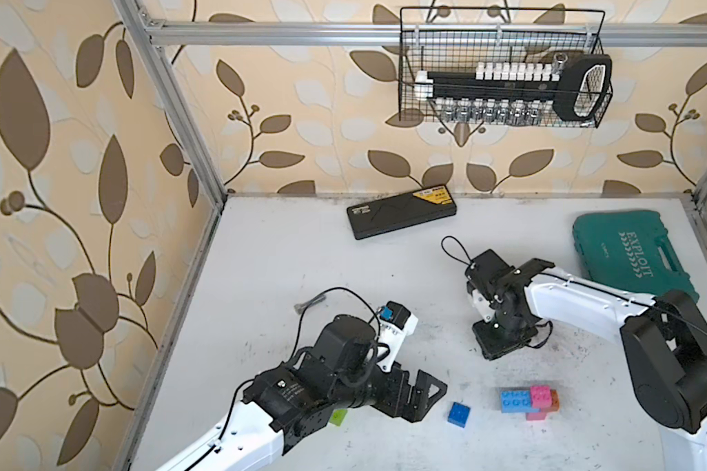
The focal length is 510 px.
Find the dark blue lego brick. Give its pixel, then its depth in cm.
(459, 413), 88.0 cm
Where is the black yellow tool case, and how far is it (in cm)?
(386, 214), 117.0 cm
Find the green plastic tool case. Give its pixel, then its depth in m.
(634, 250), 1.058 m
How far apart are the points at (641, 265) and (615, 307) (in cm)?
50.1
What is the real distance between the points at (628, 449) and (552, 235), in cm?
46.7
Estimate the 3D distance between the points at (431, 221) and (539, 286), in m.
0.519
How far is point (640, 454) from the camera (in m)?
0.851
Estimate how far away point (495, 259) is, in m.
0.820
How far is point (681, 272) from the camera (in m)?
1.040
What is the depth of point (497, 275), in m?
0.804
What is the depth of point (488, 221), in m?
1.175
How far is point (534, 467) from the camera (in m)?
0.843
